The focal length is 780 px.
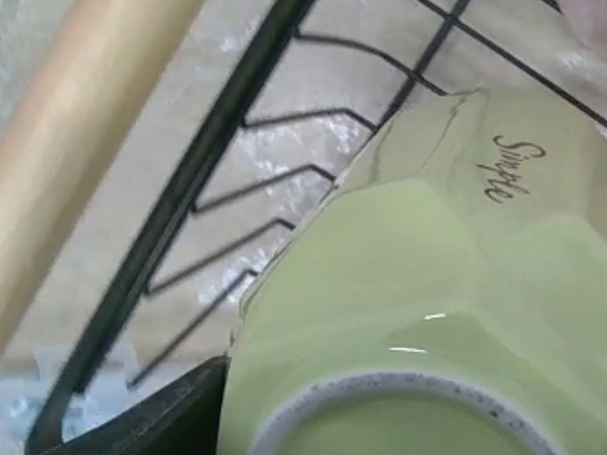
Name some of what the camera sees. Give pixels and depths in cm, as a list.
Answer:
- wooden handle (84,115): 15.4 cm
- upside-down yellow-green mug (446,350): 9.3 cm

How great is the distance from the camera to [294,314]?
0.106 metres

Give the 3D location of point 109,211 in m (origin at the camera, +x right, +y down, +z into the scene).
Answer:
(-0.082, -0.007, 0.377)

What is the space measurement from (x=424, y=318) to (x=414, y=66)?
9.76 inches

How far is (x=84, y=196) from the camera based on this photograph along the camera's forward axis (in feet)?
0.536

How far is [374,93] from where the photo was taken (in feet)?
1.098

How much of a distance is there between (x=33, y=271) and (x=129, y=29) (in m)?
0.051

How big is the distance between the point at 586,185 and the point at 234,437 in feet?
0.215

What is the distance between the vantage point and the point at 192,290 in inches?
14.68

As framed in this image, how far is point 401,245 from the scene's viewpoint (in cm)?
10.7

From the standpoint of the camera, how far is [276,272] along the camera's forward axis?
11.4 centimetres

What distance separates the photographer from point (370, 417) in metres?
0.098

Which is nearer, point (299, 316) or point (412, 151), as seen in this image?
point (299, 316)

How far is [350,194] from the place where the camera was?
12.0 cm

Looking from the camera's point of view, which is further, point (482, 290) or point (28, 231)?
point (28, 231)

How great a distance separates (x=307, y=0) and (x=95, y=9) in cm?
5.5

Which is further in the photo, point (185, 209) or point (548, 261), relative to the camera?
point (185, 209)

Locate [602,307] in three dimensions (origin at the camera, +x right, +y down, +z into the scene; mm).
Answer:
(41, 11, 102)
